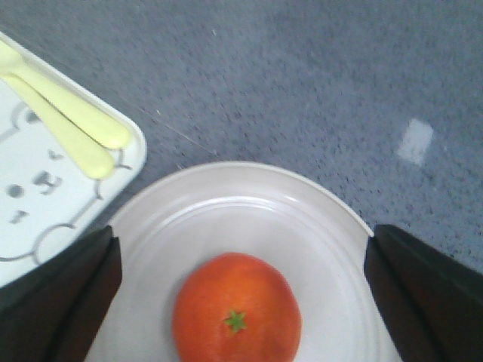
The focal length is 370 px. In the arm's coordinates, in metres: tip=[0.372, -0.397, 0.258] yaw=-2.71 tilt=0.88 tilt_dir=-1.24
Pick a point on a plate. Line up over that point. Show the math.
Plate: at (208, 210)
Spot straight below the gripper: (216, 309)
Gap right in the picture ≈ -0.004 m
Gap up in the picture ≈ 0.067 m
Picture right, in the arm's axes = (cos(yaw), sin(yaw)) = (cos(-2.71), sin(-2.71)) = (-0.908, -0.418)
Picture up, in the arm's axes = (-sin(yaw), cos(yaw)) = (0.418, -0.908)
Move = gap right * picture right + gap up * picture up = -0.004 * (-0.908, -0.418) + 0.067 * (0.418, -0.908) = (0.032, -0.059) m
New position = tip + move = (0.372, -0.397) + (0.032, -0.059) = (0.404, -0.456) m
Distance to move = sqrt(0.032^2 + (-0.059)^2) = 0.067 m
Lined up to begin with (within 0.02 m)? 0.067 >= 0.02, so no
